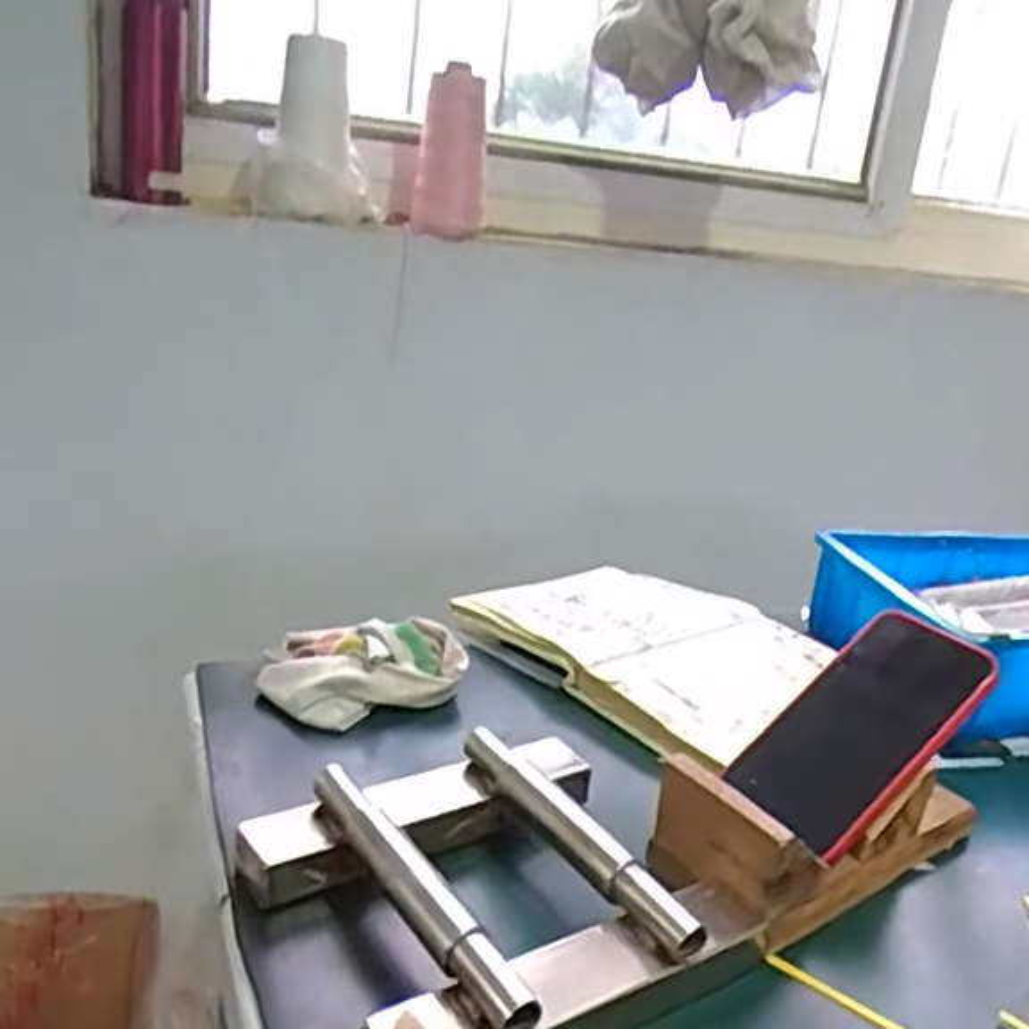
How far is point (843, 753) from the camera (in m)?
0.570
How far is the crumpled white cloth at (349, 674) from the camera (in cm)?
67.6
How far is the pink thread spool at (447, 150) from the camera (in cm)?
114.6
